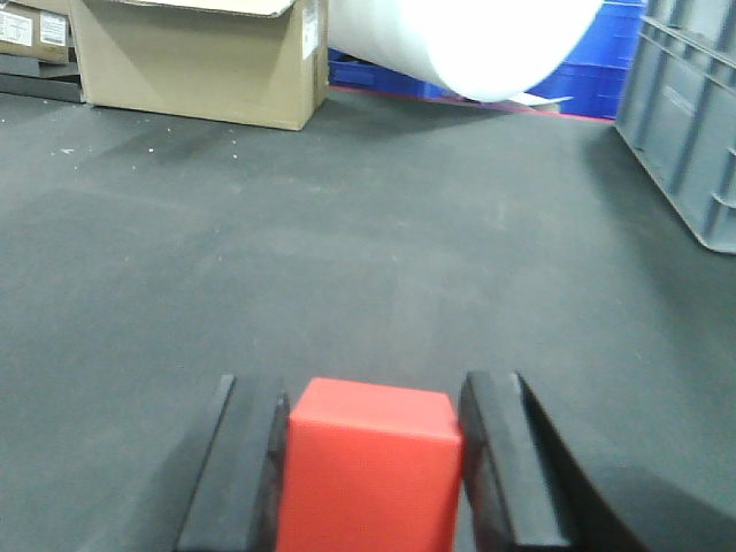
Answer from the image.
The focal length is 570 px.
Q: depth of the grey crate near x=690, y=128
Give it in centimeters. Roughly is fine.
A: 85 centimeters, roughly.
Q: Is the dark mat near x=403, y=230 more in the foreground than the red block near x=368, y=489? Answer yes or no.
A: no
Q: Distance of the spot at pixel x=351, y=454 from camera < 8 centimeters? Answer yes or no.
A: no
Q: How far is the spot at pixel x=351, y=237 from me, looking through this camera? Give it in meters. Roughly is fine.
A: It's roughly 0.76 meters from the lens.
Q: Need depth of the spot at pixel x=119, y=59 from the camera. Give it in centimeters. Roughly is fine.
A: 111 centimeters.
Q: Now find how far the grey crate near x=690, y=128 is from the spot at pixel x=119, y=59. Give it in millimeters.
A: Looks like 1010 millimeters.
